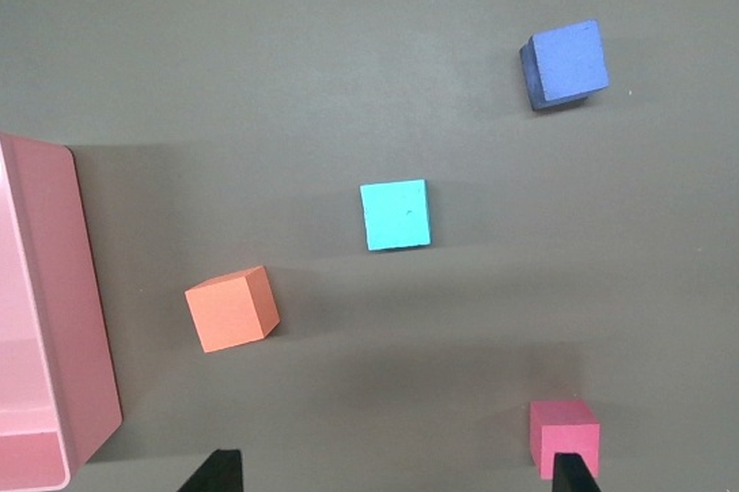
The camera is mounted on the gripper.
If the free block at (563, 59) stays put, which way does the orange block at (234, 310) go to reach it, right or left?
A) right
B) left
A)
If the robot picked up the free block at (563, 59) and carried it over to the orange block at (234, 310), would it move up or down in the image?
A) down
B) up
A)
